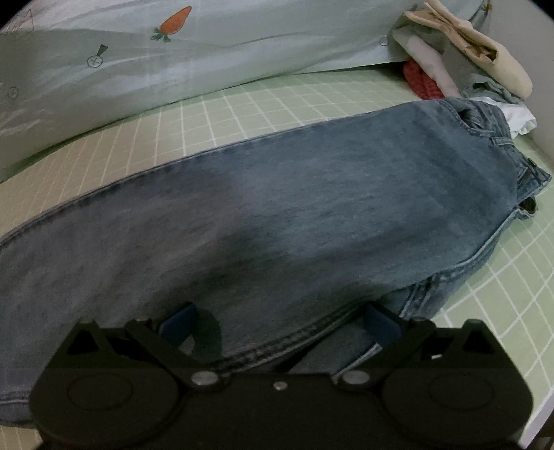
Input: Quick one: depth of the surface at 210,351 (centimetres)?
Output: Approximately 12.7 cm.
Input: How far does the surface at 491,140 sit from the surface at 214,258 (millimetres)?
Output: That's roughly 346 mm.
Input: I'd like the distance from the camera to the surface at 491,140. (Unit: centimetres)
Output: Roughly 22.4 cm from the viewpoint.
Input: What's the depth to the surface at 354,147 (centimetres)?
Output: Looks like 23.6 cm.
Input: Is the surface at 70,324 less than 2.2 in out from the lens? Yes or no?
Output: no
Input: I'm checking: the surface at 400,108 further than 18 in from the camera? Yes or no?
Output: no
